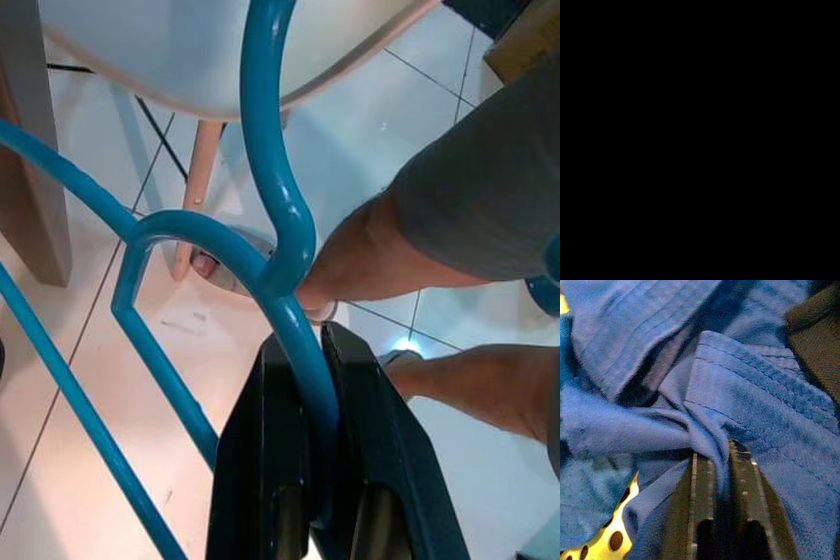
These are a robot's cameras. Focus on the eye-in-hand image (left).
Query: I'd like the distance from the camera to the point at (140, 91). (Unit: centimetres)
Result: The point at (140, 91) sits about 36.0 centimetres away.
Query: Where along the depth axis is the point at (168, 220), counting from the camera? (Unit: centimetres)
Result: The camera is 8.8 centimetres from the point at (168, 220).
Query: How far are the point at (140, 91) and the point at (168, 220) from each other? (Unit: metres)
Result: Around 0.315 metres.
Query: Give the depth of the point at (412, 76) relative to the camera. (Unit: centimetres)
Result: That's 98.1 centimetres.
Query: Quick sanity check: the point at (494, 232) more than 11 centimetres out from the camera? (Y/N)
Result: Y
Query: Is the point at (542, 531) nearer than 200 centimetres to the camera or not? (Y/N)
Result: Y
